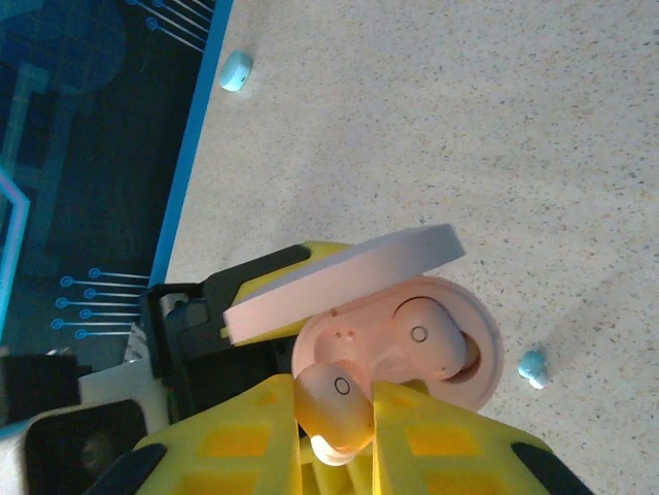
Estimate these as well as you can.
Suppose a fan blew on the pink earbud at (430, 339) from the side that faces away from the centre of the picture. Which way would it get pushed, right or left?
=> Left
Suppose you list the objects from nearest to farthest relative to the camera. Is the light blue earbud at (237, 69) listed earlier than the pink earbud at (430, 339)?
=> No
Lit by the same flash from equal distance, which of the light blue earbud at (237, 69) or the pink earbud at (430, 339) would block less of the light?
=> The pink earbud
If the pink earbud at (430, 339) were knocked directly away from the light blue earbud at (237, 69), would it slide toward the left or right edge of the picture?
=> Right
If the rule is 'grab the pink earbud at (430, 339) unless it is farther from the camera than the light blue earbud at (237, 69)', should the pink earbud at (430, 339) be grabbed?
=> Yes
